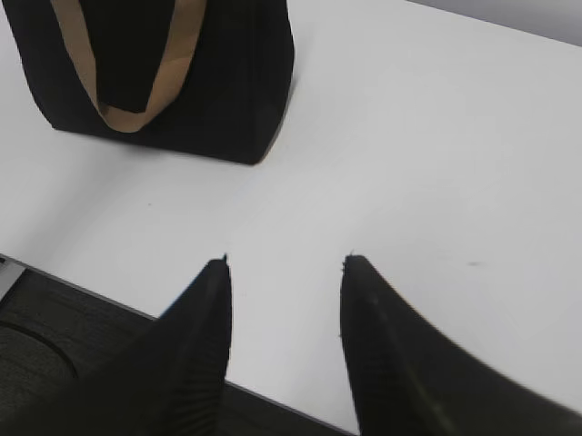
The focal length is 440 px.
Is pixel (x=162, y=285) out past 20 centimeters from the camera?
yes
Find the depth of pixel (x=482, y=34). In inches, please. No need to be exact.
roughly 24 inches
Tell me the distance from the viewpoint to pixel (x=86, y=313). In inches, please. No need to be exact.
roughly 47 inches
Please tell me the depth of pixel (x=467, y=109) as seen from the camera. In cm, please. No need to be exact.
roughly 53 centimeters
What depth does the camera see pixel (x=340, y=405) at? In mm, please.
roughly 359 millimeters
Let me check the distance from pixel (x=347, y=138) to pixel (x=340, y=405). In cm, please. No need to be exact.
roughly 28 centimeters
